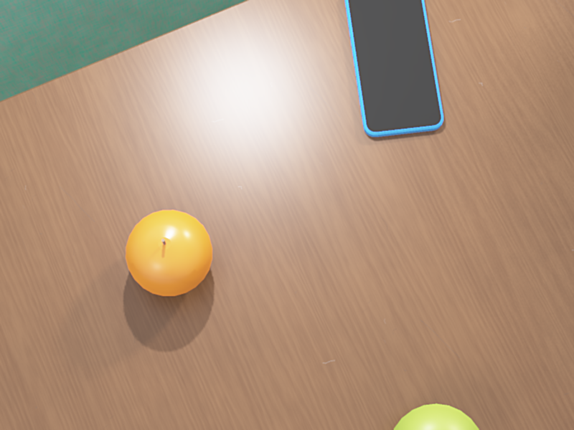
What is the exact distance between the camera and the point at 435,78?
935 millimetres

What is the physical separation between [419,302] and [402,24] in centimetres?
25.0

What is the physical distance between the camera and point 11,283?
89.7cm

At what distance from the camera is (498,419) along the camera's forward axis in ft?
2.83

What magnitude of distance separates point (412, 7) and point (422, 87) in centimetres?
7.7

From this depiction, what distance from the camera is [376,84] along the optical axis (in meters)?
0.93

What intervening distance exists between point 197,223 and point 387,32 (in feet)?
0.82

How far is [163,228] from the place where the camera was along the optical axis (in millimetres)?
843

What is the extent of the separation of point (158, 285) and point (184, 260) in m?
0.03

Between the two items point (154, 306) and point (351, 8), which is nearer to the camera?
point (154, 306)

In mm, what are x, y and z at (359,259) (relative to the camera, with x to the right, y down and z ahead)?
(61, 37, 900)

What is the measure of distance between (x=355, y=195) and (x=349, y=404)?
178 mm

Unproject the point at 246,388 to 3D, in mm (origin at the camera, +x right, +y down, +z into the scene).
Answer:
(-33, 142, 872)

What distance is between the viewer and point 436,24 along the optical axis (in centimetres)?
95.8

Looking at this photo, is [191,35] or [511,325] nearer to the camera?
[511,325]

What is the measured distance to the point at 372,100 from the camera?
92.9 centimetres

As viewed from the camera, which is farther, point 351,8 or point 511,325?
point 351,8

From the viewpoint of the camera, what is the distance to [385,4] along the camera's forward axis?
3.130 ft

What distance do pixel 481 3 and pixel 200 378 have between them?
41.9 centimetres

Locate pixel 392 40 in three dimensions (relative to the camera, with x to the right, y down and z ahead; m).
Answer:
(0.094, -0.155, 0.945)

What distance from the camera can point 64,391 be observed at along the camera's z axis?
2.862 ft
